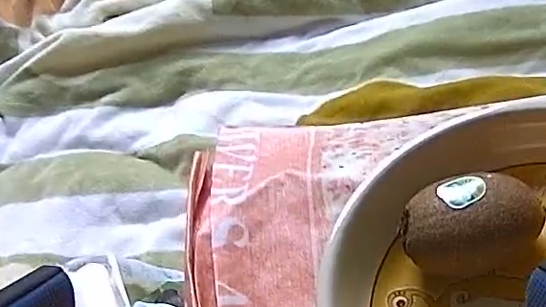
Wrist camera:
1. After a quarter turn to the left, which edge would the brown kiwi be closer to, the bottom or top?
Top.
2. Turned upside down by a half turn, would the image show the brown kiwi in its right half?
No.
